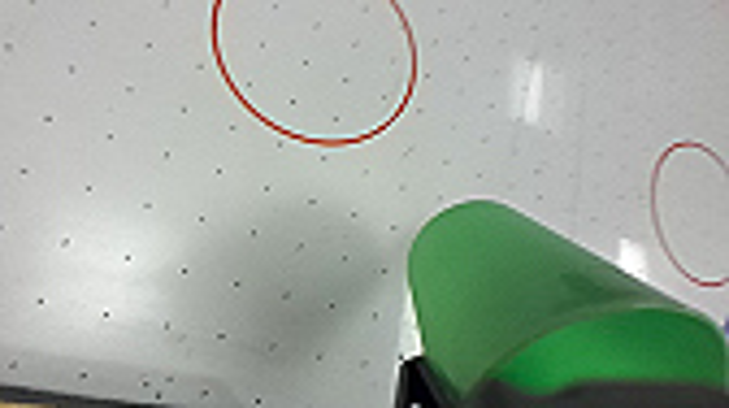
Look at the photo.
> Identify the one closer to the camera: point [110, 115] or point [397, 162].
Point [110, 115]
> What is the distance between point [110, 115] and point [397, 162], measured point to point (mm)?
150 millimetres
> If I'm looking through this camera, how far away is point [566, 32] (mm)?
299 millimetres
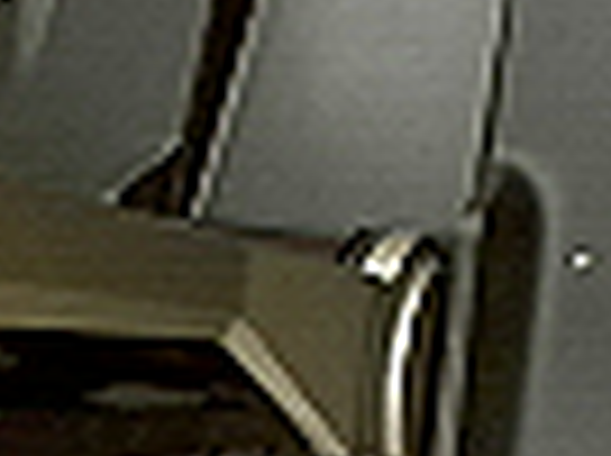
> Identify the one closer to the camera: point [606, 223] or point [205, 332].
Point [205, 332]
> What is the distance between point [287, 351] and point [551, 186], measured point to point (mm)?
188 millimetres
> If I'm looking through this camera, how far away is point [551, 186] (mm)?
411 millimetres
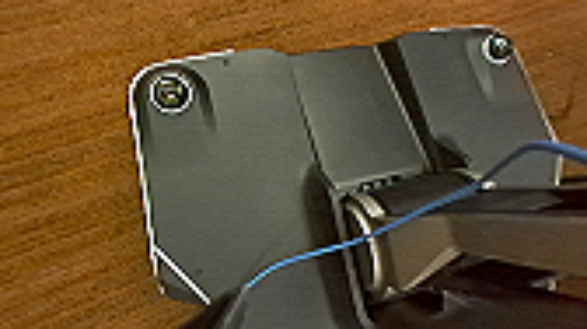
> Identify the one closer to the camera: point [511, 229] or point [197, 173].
Point [511, 229]
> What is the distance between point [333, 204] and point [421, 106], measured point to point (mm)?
246 millimetres
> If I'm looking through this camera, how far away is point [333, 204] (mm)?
382 millimetres
